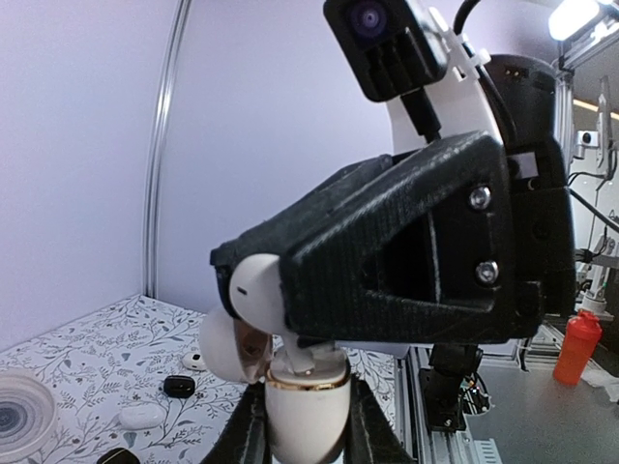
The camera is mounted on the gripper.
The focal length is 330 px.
Q: Work out how far the earbud at pixel (256,286) is from the camera's viewpoint.
A: In camera coordinates, the earbud at pixel (256,286) has a depth of 6.0cm.
Q: Give me the range from the camera to the charging case at pixel (306,401).
A: Seen from the camera, the charging case at pixel (306,401) lies at a depth of 6.7cm.
Q: Give an estimate of the distance between the earbud at pixel (256,286) and the table at pixel (87,358).
A: The direct distance between the earbud at pixel (256,286) and the table at pixel (87,358) works out to 63.8cm.
Q: Please tell me the depth of the table at pixel (87,358) as seen from the camera.
A: The table at pixel (87,358) sits 49.4cm from the camera.
Q: Give the depth of the point at (310,83) relative to the camera.
A: Seen from the camera, the point at (310,83) lies at a depth of 72.7cm.
Q: How far is the point at (535,430) from where the picture was taken?
A: The distance from the camera to the point at (535,430) comes out to 40.6cm.
Q: distance camera the point at (108,280)
A: The z-distance from the camera to the point at (108,280) is 73.3cm.
Q: Depth reading at the point at (557,363)?
A: The distance between the lens and the point at (557,363) is 58.2cm.
